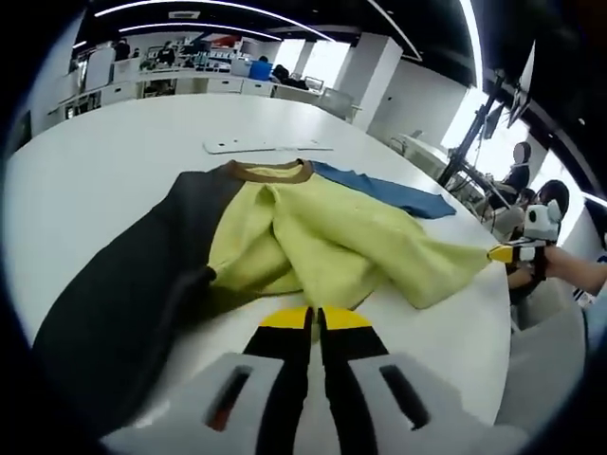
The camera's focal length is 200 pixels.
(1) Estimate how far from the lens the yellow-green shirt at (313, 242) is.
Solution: 17.4 centimetres
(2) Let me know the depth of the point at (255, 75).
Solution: 188.7 centimetres
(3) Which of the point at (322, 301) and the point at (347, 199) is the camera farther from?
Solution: The point at (347, 199)
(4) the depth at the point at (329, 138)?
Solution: 53.0 centimetres
